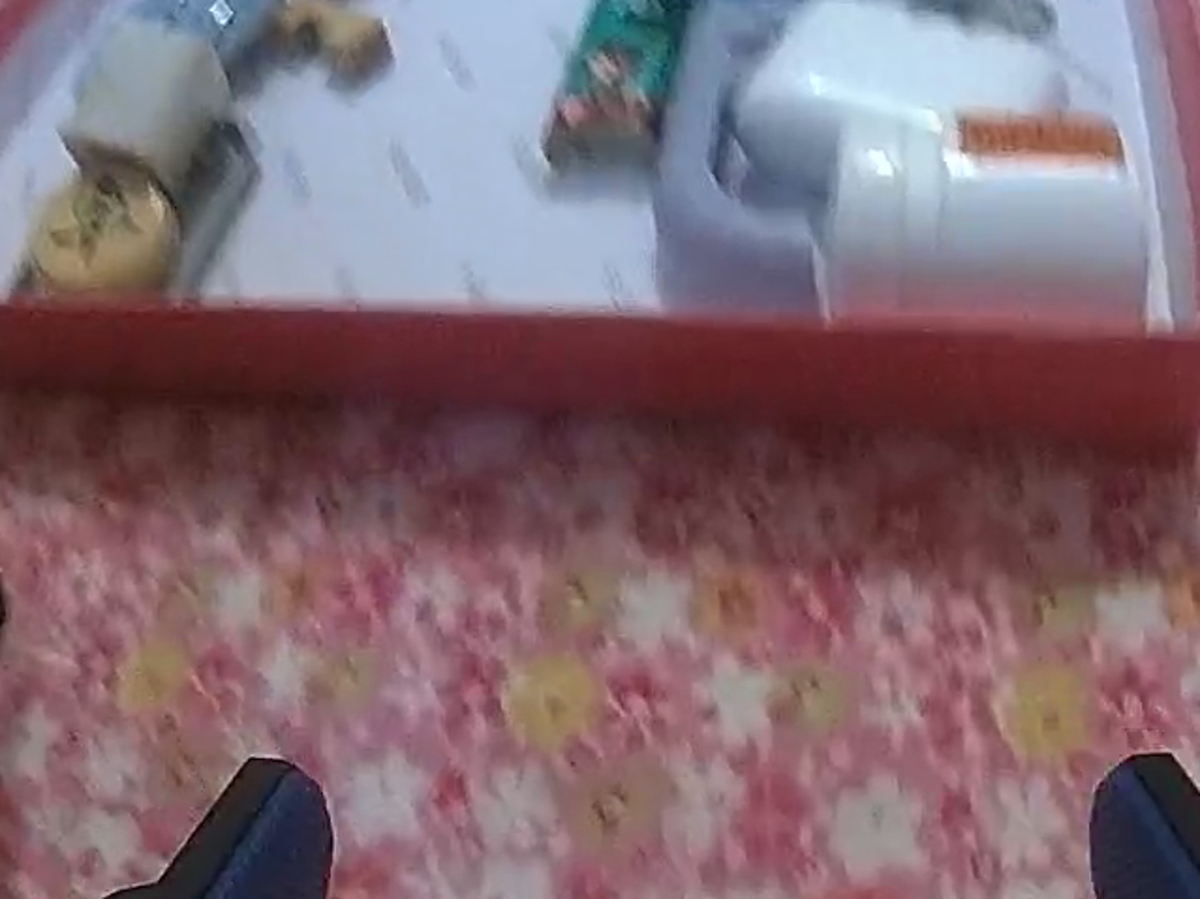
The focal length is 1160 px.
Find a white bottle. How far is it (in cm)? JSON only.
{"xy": [969, 213], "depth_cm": 14.9}
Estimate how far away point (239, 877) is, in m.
0.091
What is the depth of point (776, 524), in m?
0.171
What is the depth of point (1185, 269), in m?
0.172
